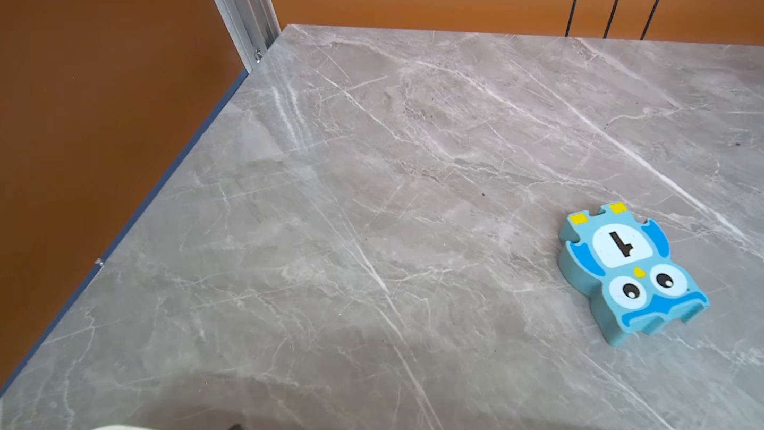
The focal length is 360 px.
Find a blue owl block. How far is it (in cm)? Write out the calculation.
Pixel: (617, 263)
Edges: (586, 295), (667, 242)
Apparent size = √((667 − 586)² + (295 − 242)²) = 97 px
Actual size ≈ 5.1 cm
Distance = focal length × actual size ÷ apparent size = 360 × 5.1 ÷ 97 = 18.9 cm
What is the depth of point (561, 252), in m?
0.214
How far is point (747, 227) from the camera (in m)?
0.216
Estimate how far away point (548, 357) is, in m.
0.181
